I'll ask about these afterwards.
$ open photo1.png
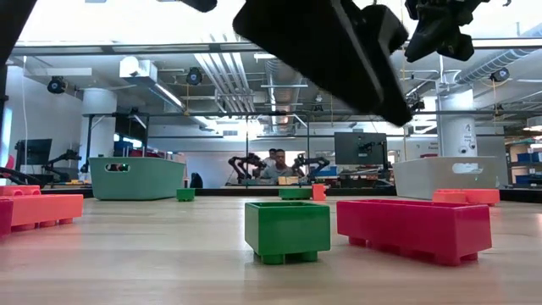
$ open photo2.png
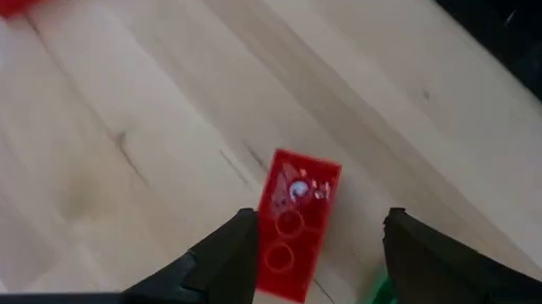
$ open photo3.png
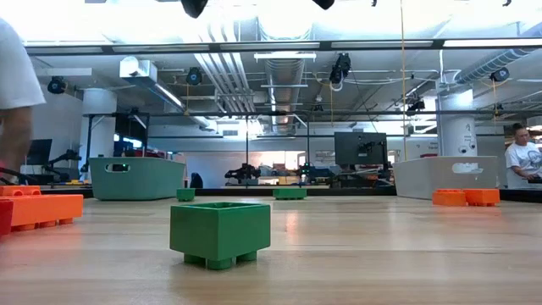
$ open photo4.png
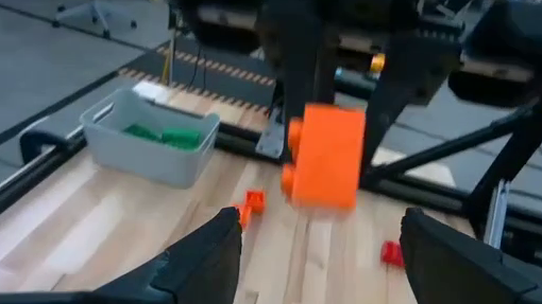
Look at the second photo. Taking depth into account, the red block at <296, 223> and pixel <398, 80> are 9.7 cm apart.
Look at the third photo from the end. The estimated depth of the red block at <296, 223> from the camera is 15.5 cm.
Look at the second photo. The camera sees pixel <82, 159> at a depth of 19.4 cm.
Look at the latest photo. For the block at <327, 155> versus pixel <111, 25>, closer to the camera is the block at <327, 155>.
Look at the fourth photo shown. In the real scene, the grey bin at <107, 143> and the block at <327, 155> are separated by 51.9 cm, point to point.
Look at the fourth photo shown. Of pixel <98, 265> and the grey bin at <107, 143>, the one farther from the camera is the grey bin at <107, 143>.
